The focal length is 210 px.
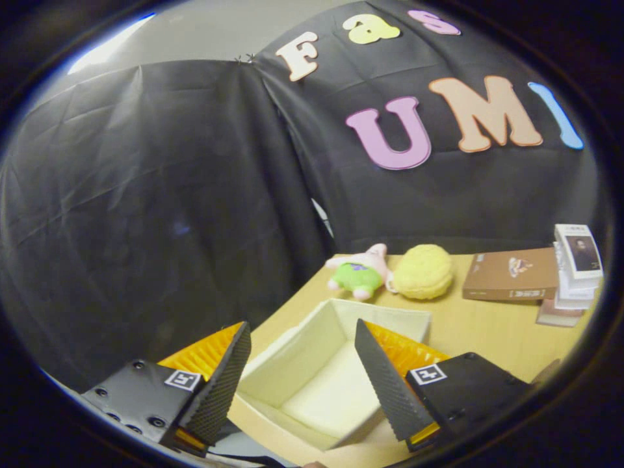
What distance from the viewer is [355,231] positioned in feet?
3.51

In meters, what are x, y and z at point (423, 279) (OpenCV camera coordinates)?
(0.267, 0.122, 0.449)

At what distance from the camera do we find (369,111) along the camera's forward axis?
692 millimetres

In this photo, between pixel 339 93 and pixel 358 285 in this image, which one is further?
pixel 339 93

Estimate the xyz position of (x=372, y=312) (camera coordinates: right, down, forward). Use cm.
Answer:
(10.2, 14.9, 32.3)

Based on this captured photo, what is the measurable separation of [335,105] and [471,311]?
96.8cm

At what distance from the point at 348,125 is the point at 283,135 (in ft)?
1.00

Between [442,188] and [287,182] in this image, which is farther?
[287,182]

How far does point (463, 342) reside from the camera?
30.3cm

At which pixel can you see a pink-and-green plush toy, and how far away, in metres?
[361,271], 0.562 metres

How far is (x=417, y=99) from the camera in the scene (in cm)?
54.1

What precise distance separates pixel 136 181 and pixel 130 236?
0.640 feet

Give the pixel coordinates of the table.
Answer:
(487, 331)

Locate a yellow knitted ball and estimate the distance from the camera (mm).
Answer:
(424,272), 459 mm

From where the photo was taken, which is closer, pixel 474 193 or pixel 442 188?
pixel 474 193

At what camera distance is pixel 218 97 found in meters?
0.68

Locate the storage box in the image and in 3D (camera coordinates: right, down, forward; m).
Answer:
(331, 364), at (0.046, 0.319, 0.376)

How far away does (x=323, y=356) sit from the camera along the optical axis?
0.37m

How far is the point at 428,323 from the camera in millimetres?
236

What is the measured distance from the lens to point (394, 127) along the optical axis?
26.46 inches

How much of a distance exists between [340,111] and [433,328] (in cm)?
94.0

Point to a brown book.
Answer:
(510, 275)
